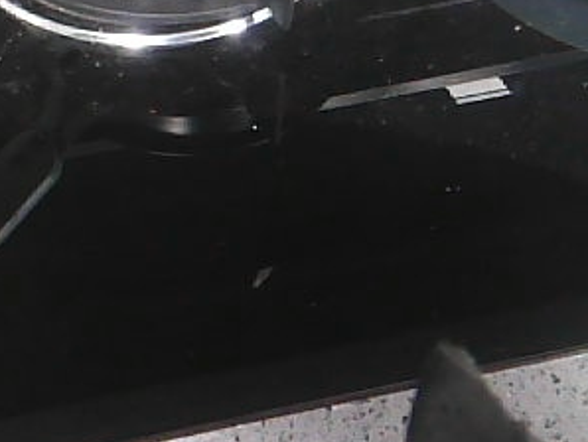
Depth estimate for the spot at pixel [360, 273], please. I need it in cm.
~32.4 cm

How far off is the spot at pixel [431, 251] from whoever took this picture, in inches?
~13.0 in

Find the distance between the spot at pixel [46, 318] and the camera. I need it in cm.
~30.6 cm

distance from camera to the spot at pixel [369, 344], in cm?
~31.1 cm

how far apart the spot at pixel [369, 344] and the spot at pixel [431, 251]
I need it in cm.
~4.1 cm

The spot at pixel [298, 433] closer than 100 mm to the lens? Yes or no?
no

